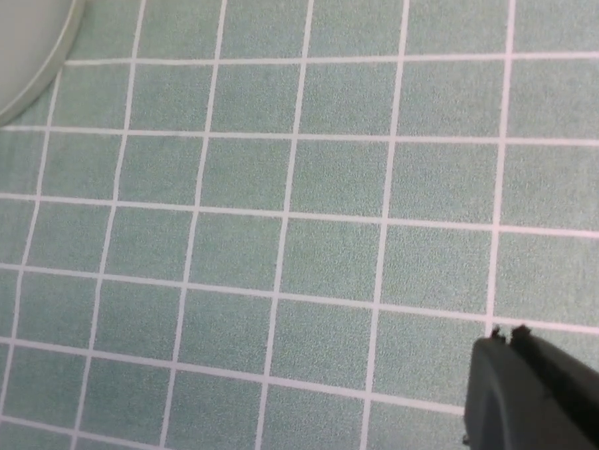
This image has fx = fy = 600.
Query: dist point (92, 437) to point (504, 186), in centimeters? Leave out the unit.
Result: 23.5
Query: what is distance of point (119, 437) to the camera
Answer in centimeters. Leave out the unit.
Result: 29.8
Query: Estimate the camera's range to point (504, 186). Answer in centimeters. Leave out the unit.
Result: 27.4
